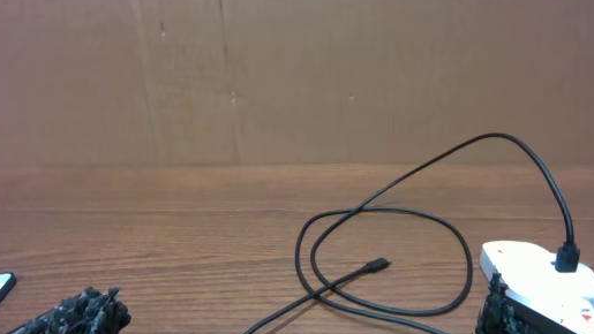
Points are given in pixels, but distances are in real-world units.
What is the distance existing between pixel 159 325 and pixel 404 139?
1.460ft

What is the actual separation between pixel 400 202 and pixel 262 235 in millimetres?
192

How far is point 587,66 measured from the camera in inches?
21.01

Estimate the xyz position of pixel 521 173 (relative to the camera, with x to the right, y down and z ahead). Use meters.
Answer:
(0.341, 0.010, 0.561)

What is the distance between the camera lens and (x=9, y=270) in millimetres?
417

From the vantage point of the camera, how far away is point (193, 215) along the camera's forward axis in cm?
50.4

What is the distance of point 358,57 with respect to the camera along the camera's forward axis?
0.566 metres

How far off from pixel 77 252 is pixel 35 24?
0.403m

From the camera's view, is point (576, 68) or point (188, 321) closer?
point (188, 321)

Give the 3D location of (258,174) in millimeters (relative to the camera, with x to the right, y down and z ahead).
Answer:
(-61, 13, 612)

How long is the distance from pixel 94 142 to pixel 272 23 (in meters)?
0.388

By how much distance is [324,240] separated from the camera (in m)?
0.435

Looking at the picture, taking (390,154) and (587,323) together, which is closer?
(587,323)

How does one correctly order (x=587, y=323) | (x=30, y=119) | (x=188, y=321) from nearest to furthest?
1. (x=587, y=323)
2. (x=188, y=321)
3. (x=30, y=119)

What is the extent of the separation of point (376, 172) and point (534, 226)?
0.747 feet

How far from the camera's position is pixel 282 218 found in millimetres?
484

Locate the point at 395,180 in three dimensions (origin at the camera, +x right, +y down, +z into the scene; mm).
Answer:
(147, 20, 559)

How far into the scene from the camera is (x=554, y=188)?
290mm

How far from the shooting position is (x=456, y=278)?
362mm

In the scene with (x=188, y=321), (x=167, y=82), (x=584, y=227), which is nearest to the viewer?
(x=188, y=321)

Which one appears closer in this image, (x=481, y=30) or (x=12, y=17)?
(x=481, y=30)

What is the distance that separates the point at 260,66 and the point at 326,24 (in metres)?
0.120

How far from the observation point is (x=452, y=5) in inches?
20.65
